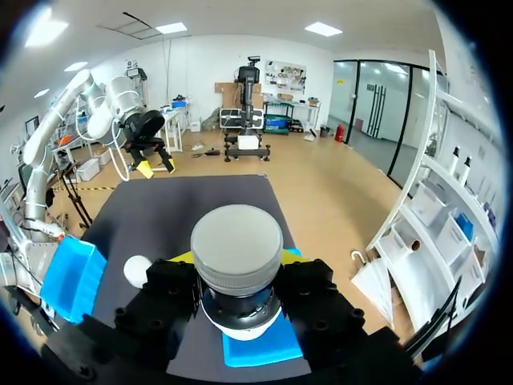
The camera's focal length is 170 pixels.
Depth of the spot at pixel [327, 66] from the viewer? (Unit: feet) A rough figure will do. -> I'd say 11 ft.
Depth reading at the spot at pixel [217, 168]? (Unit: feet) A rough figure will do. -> The depth is 8 ft.
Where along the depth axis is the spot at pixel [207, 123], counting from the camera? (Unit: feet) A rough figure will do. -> Maybe 12 ft.
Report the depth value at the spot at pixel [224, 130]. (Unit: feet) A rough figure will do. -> About 12 ft from the camera.
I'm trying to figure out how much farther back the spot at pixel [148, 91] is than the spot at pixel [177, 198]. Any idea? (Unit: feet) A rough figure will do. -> Close to 9 ft.
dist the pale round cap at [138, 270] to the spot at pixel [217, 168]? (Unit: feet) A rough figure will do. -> About 7 ft, straight-line.
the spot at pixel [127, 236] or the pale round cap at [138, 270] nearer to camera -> The pale round cap at [138, 270] sits closer.
